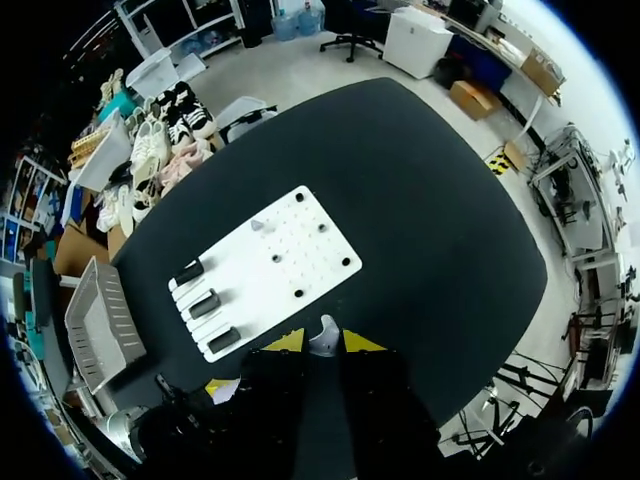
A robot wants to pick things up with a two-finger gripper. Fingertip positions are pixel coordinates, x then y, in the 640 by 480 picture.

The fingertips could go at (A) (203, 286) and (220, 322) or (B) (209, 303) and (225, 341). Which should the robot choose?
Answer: A

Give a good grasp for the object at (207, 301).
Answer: [[203, 293], [217, 316]]

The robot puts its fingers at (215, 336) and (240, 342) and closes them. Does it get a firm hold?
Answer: No

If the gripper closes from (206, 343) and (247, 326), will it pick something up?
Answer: Yes

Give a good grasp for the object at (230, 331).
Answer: [[219, 327], [235, 350]]

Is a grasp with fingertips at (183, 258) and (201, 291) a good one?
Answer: Yes

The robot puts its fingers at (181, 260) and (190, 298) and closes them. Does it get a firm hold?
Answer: Yes

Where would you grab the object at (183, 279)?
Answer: [[188, 262], [198, 284]]

